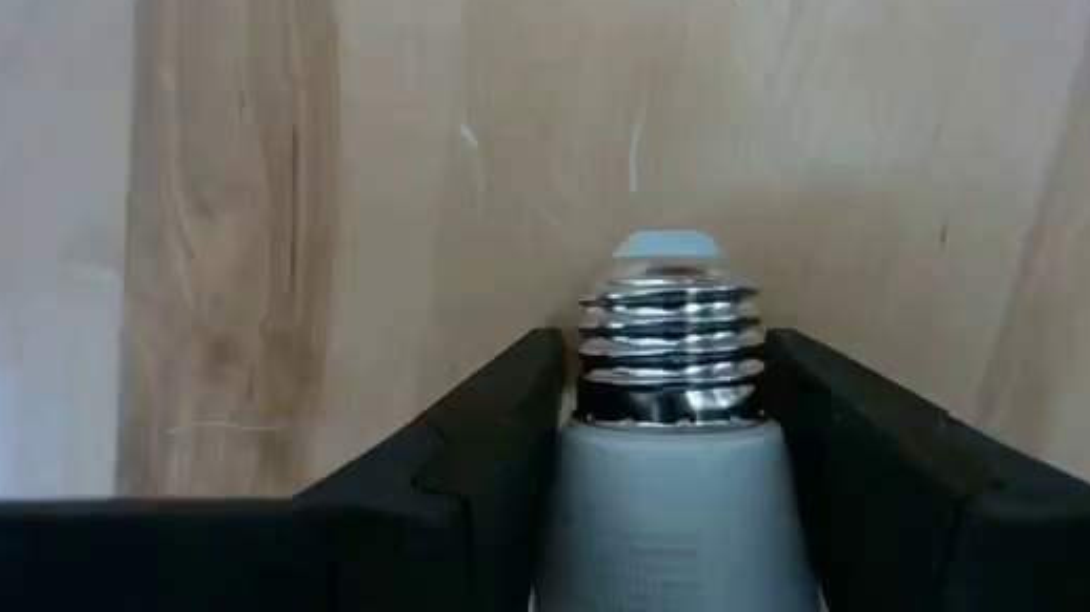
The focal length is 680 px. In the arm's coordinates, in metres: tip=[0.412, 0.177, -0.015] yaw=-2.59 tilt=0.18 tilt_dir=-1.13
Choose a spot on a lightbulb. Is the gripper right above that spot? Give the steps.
Lightbulb: pixel (663, 406)
Where the gripper would land: (664, 358)
Gap right in the image ≈ -0.003 m
Gap up in the image ≈ 0.003 m
Image right, in the arm's axes = (cos(yaw), sin(yaw)) = (cos(-2.59), sin(-2.59)) = (-0.852, -0.524)
Image up, in the arm's axes = (-sin(yaw), cos(yaw)) = (0.524, -0.852)
Move = gap right · image right + gap up · image up = -0.003 · (-0.852, -0.524) + 0.003 · (0.524, -0.852) = (0.004, -0.001) m
Goal = tip + move = (0.412, 0.177) + (0.004, -0.001) = (0.416, 0.176) m
Distance to move = √(0.004² + (-0.001)²) = 0.004 m
Lined up (within 0.02 m)? 0.004 < 0.02, so yes
